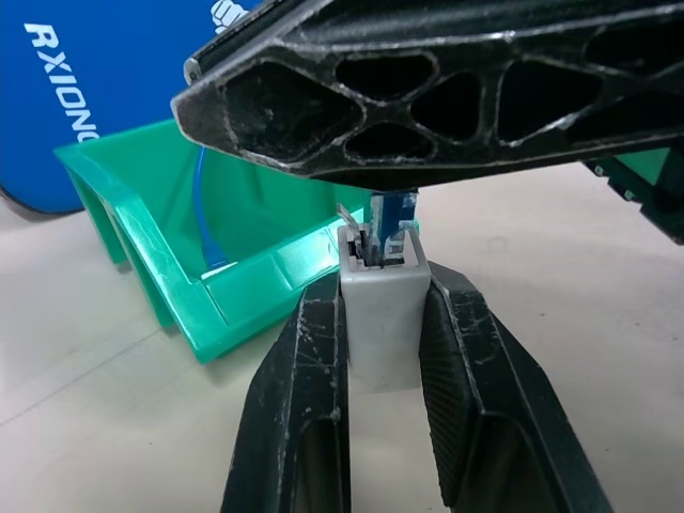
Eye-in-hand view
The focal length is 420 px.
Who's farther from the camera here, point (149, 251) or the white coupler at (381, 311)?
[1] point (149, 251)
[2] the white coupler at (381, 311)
1
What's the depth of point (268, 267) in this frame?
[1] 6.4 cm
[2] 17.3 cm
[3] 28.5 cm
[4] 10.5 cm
2
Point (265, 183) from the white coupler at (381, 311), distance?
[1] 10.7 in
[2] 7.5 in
2
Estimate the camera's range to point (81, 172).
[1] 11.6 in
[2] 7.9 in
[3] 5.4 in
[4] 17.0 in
2
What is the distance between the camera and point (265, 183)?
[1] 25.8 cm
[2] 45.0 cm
1
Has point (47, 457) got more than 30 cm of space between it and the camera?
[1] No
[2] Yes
1
